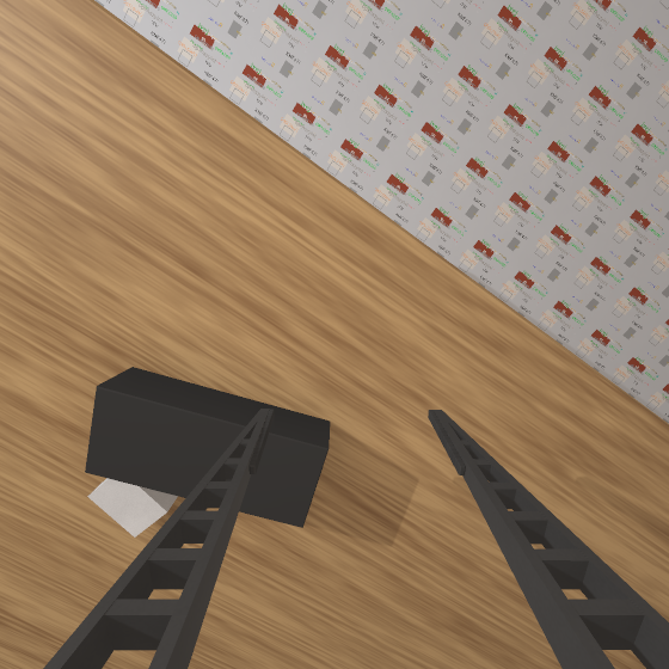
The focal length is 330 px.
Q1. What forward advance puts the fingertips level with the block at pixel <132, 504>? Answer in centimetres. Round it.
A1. 4 centimeters.

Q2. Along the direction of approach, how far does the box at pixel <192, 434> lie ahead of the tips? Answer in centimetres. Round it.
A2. 3 centimeters.

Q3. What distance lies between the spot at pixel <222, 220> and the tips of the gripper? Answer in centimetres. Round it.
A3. 14 centimeters.

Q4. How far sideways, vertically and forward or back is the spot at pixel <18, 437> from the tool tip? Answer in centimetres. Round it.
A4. Left: 24 centimeters, down: 6 centimeters and forward: 7 centimeters.

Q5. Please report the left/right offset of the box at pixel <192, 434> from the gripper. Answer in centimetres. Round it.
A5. Left: 9 centimeters.

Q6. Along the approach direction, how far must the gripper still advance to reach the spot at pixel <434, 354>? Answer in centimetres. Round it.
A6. 6 centimeters.

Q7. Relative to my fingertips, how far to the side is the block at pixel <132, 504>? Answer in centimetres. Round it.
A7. Left: 15 centimeters.

